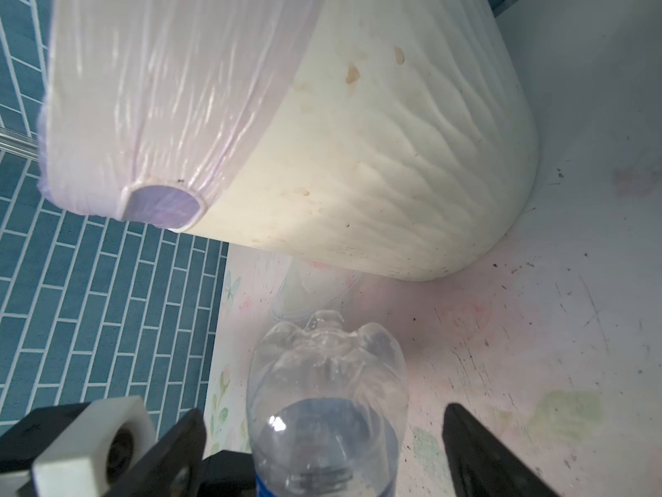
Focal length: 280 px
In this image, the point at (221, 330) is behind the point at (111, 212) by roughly 59 cm.
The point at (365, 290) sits 37 cm from the camera.
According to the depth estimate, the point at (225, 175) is 12 cm from the camera.
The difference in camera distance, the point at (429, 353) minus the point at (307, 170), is 16 cm.
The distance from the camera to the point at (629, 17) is 24 cm.
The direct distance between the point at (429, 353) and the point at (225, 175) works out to 26 cm.
